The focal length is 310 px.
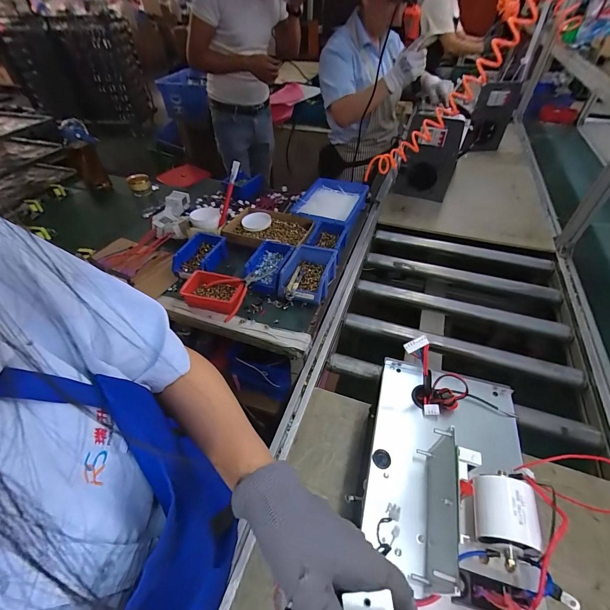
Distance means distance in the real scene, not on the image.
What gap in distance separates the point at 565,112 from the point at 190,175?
7.925ft

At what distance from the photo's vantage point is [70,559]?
18.8 cm

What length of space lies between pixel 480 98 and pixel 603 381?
1.359 meters

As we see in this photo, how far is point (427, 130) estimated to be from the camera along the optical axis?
3.403ft

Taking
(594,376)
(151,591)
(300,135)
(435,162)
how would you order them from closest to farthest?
(151,591) < (594,376) < (435,162) < (300,135)

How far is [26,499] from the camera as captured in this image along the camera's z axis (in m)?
0.175

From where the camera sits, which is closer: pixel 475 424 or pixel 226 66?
pixel 475 424

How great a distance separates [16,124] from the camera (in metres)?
1.530

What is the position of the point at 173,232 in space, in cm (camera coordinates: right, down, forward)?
(-43.3, -23.9, 104.0)

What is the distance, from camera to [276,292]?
0.862 m

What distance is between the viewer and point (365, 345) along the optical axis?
4.250 feet

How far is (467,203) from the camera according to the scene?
1260 millimetres

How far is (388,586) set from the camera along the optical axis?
0.222 meters

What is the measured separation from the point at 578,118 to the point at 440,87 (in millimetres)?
1261

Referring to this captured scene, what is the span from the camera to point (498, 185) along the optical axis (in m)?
1.313

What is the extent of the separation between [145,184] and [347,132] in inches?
31.72

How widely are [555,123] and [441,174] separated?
1.326m

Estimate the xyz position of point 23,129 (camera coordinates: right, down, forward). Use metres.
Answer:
(-1.358, -0.847, 1.519)

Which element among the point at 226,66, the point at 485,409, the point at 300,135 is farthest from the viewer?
the point at 300,135

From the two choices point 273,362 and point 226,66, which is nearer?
point 273,362

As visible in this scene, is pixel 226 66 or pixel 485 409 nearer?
pixel 485 409

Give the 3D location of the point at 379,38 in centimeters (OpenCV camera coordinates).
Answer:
(32.3, -115.7, 136.8)

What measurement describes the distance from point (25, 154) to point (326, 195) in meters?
1.497
